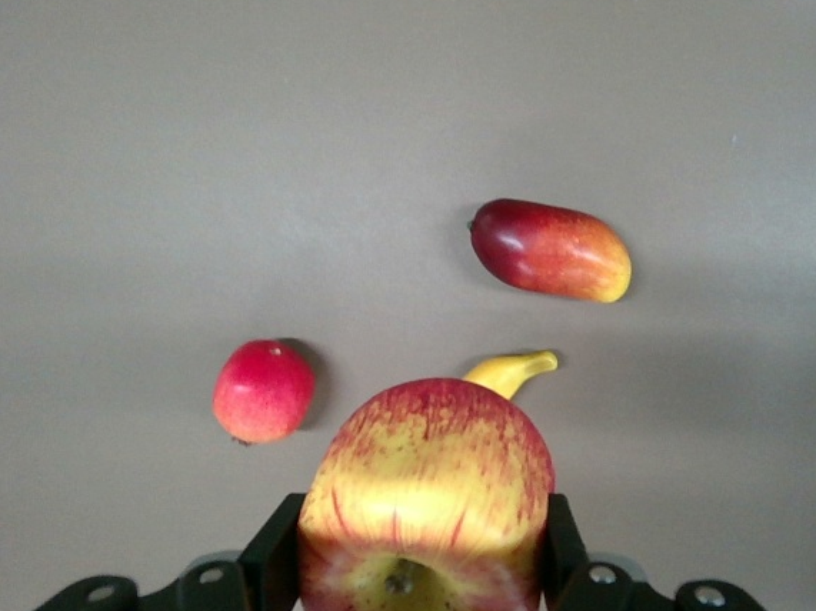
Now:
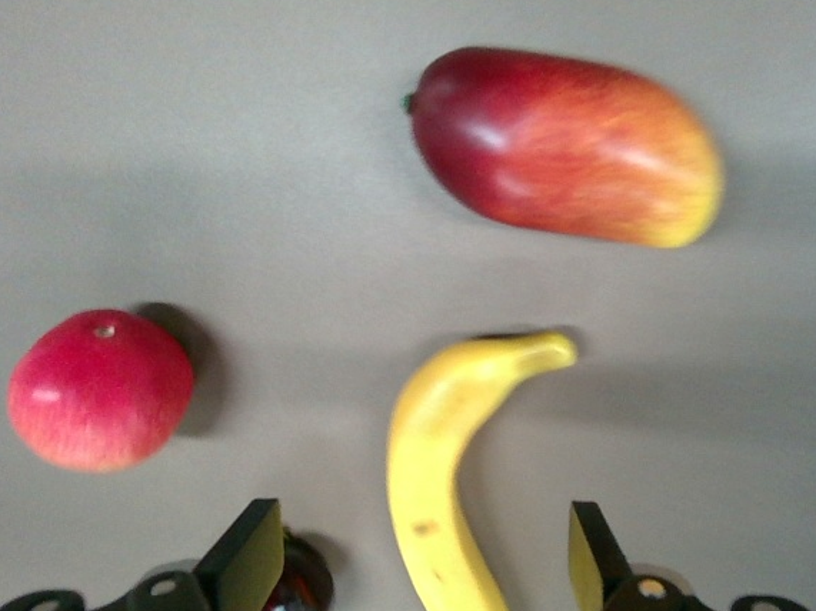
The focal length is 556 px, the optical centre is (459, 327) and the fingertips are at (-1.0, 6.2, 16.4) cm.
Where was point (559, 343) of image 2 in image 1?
[549, 356]
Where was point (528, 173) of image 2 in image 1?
[536, 263]
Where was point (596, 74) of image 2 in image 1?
[570, 216]
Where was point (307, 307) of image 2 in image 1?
[392, 340]
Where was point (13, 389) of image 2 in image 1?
[224, 384]
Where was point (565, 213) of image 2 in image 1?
[554, 283]
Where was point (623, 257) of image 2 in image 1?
[583, 307]
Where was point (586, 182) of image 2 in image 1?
[566, 268]
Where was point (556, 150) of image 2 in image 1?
[551, 252]
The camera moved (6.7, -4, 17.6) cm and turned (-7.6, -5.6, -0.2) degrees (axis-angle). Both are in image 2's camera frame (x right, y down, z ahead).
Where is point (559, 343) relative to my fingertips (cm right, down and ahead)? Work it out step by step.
In image 1: (549, 356)
Lens distortion: small
Corrected for the turn = (549, 356) rotated by (7.6, 5.6, 0.2) degrees = (606, 282)
Parallax in y = 282 - 343 = -61 px
Pixels from centre = 282 - 327 = -45 px
Depth = (focal length * move down - pixels from centre * move ahead) / parallax = (556 * (-4) - (-45) * 17.6) / (-61) = (-2224 - (-792)) / (-61) = -1432 / (-61) = 23.5 cm
Right of the camera = (x - centre x) * depth / focal length = (559 - 459) * 23.5 / 556 = 4.2 cm
Down from the camera = (y - centre y) * depth / focal length = (343 - 327) * 23.5 / 556 = 0.7 cm
From the fingertips = (right, down, depth) - fingertips = (4.2, 0.7, 23.5) - (-1.0, 6.2, 16.4) = (5.2, -5.5, 7.1) cm
Between the fingers? no
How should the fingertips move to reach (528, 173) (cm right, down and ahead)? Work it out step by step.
In image 1: (536, 263)
Lens distortion: small
Corrected for the turn = (536, 263) rotated by (7.6, 5.6, 0.2) degrees = (595, 185)
Parallax in x = 595 - 528 = 67 px
Pixels from centre = 595 - 459 = 136 px
Depth = (focal length * move right - pixels from centre * move ahead) / parallax = (556 * 6.7 - 136 * 17.6) / 67 = (3725.2 - 2393.6) / 67 = 1331.6 / 67 = 19.9 cm
Right of the camera = (x - centre x) * depth / focal length = (528 - 459) * 19.9 / 556 = 2.5 cm
Down from the camera = (y - centre y) * depth / focal length = (173 - 327) * 19.9 / 556 = -5.5 cm
From the fingertips = (right, down, depth) - fingertips = (2.5, -5.5, 19.9) - (-1.0, 6.2, 16.4) = (3.5, -11.7, 3.5) cm
Between the fingers? no
